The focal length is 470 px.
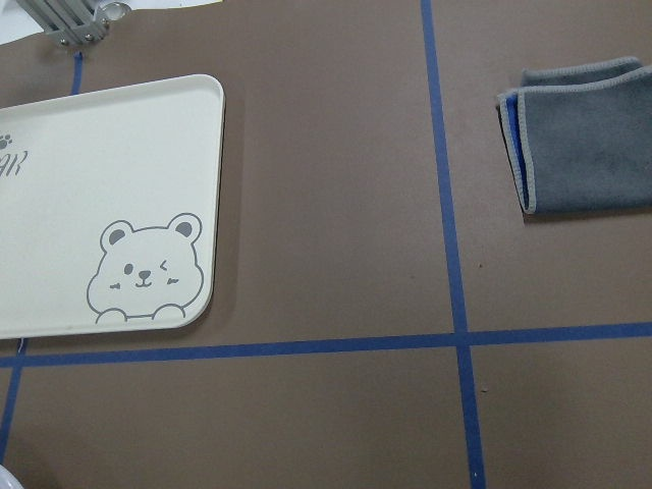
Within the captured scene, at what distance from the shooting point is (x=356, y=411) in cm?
35.5

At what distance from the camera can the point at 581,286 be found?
35.3 cm

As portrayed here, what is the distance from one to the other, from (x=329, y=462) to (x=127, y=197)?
312 mm

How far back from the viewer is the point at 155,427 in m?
0.382

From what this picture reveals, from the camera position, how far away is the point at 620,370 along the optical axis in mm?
329

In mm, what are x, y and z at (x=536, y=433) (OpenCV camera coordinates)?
(145, 132, 326)

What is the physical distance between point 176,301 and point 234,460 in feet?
0.467

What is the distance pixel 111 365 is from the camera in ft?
1.342

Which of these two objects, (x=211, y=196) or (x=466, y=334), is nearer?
(x=466, y=334)

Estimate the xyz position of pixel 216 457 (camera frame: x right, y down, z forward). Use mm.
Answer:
(-86, 166, 364)

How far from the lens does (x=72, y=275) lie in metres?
0.448

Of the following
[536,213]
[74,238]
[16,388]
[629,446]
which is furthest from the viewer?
[74,238]

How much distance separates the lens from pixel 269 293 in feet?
1.320

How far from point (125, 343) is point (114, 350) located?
0.038 feet

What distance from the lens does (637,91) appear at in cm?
38.3

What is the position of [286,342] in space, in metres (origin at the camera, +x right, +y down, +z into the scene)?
(-0.033, 0.081, 0.384)

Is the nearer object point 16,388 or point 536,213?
point 536,213

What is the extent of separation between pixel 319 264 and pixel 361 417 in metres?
0.127

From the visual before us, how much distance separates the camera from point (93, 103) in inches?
20.51

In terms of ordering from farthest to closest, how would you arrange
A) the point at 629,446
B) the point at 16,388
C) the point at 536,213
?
the point at 16,388
the point at 536,213
the point at 629,446

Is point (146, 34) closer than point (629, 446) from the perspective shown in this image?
No

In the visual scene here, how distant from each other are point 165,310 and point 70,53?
360 millimetres

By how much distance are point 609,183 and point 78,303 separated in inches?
18.35
